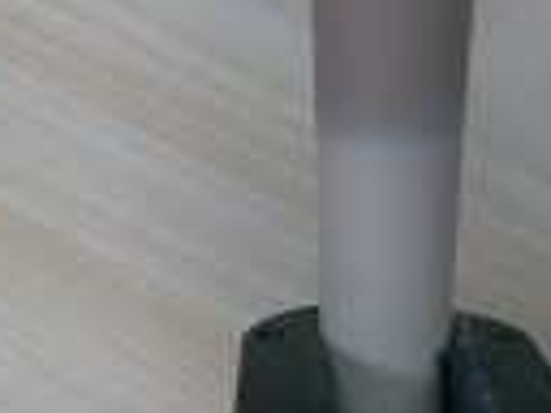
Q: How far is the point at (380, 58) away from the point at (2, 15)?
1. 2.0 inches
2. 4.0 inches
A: 2
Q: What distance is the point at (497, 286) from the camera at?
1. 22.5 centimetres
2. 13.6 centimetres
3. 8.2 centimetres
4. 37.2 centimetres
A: 2
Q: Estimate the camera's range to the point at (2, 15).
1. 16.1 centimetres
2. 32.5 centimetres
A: 1
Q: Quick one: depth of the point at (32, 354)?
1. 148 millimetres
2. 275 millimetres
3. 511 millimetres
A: 1
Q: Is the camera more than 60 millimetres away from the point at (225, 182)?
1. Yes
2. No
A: 1
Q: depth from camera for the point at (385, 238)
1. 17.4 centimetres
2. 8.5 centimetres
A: 2
